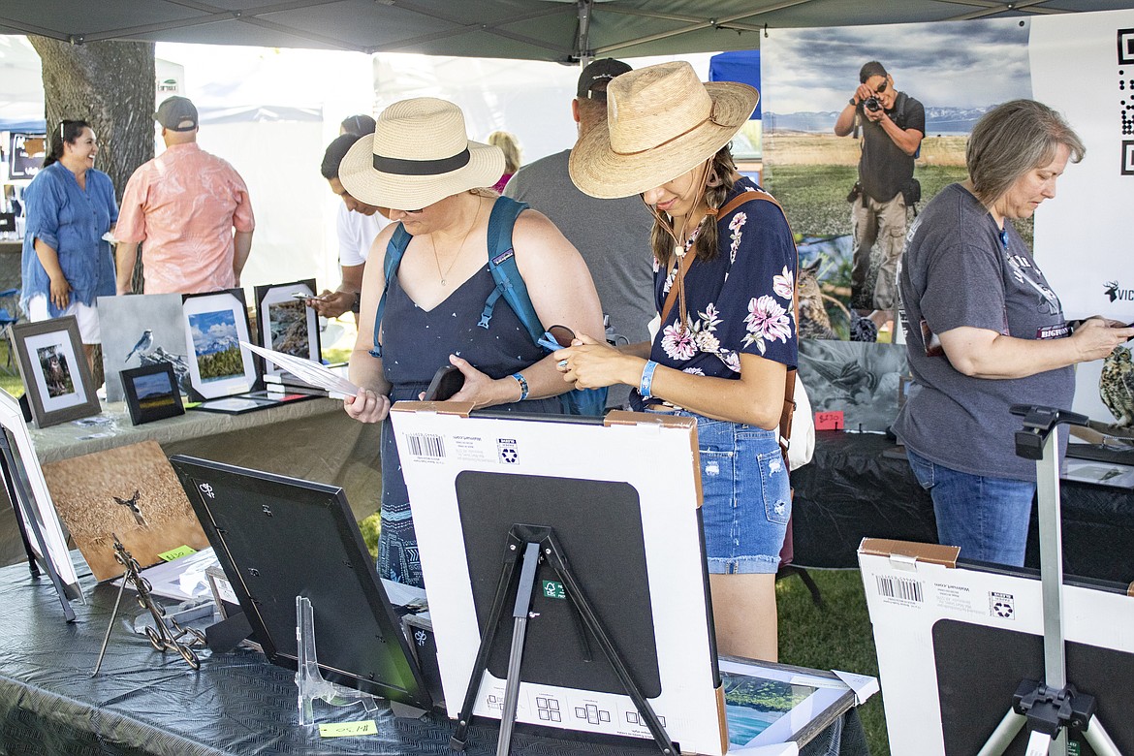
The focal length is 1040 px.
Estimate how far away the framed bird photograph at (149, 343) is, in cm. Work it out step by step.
Edges: (111, 296), (121, 401)
True size ~ 34.4 cm
Size in the image = sqrt((121 - 111)**2 + (401 - 296)**2) = 105 px
Depth = focal length * true size / size in the image = 1040 * 34.4 / 105 = 340.7 cm
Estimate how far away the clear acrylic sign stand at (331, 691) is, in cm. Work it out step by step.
Edges: (312, 605), (321, 735)
True size ~ 18.3 cm
Size in the image = sqrt((321 - 312)**2 + (735 - 605)**2) = 130 px
Depth = focal length * true size / size in the image = 1040 * 18.3 / 130 = 146.4 cm
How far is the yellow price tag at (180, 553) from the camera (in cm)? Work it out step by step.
Edges: (160, 558), (193, 548)
True size ~ 7.1 cm
Size in the image = sqrt((193 - 160)**2 + (558 - 548)**2) = 34 px
Depth = focal length * true size / size in the image = 1040 * 7.1 / 34 = 217.2 cm
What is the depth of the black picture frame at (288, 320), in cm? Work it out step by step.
Edges: (307, 279), (307, 359)
True size ~ 28.1 cm
Size in the image = 359 - 279 = 80 px
Depth = focal length * true size / size in the image = 1040 * 28.1 / 80 = 365.3 cm
